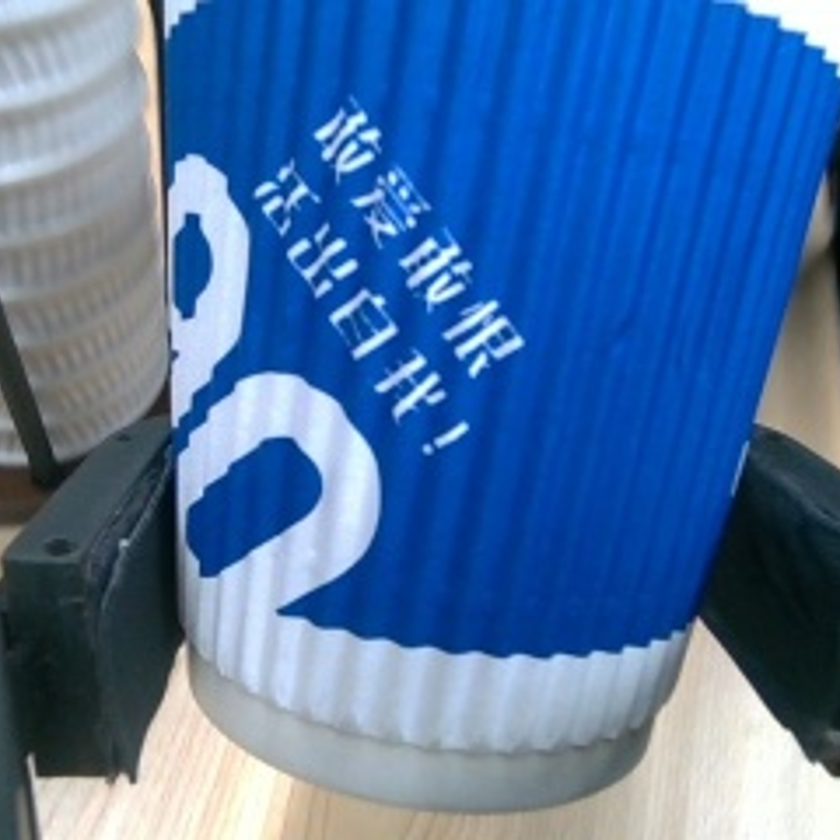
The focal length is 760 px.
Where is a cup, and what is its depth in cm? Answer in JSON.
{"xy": [495, 183], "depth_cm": 5.2}
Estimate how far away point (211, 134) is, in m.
0.06
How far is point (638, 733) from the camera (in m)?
0.08
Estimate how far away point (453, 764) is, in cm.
6.9
